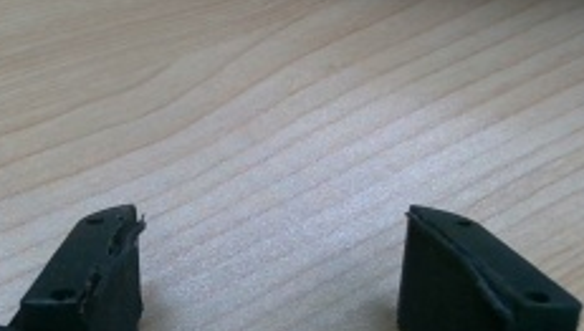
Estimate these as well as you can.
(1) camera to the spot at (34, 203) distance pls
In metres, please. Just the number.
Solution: 0.117
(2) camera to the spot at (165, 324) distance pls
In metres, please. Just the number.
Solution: 0.105
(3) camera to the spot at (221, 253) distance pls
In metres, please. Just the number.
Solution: 0.116
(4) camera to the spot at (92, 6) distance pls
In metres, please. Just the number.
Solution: 0.157
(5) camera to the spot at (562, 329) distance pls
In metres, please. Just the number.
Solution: 0.068
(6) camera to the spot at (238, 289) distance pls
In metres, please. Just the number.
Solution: 0.111
